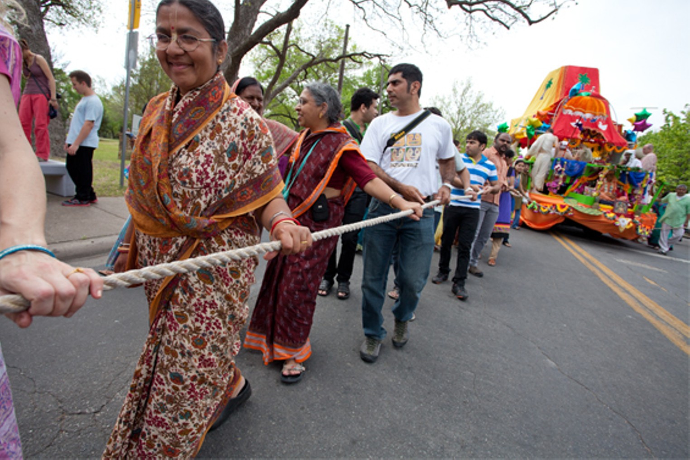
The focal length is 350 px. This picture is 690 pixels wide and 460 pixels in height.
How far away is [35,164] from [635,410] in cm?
342

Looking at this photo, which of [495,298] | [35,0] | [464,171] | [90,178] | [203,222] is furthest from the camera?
[35,0]

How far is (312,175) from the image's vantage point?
91.0 inches

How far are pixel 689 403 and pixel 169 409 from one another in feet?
11.5

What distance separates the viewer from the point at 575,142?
37.2 feet

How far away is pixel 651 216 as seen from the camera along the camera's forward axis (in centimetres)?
921

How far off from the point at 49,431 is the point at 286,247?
1.52 meters

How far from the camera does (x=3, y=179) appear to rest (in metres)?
0.74

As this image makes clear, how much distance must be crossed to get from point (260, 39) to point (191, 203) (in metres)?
11.2

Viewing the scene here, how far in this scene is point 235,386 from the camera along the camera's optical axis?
6.12ft

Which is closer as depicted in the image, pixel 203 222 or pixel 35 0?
pixel 203 222

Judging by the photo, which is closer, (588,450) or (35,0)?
(588,450)

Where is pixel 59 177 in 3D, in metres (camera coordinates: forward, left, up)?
(5.35, 4.36, 0.80)

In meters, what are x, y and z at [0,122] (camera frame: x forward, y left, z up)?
(0.76, 0.75, 0.23)

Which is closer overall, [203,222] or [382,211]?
[203,222]

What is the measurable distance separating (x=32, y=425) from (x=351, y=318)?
2195 mm

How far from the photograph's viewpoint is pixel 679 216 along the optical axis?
31.4 feet

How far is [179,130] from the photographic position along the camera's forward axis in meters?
1.28

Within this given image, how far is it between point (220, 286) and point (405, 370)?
1660 mm

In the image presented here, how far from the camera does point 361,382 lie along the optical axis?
2.31 metres

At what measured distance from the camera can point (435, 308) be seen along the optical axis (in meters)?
3.69

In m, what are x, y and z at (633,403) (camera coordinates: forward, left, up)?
(2.47, -2.04, -1.22)

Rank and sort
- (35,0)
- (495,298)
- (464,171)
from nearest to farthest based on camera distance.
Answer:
(464,171) → (495,298) → (35,0)
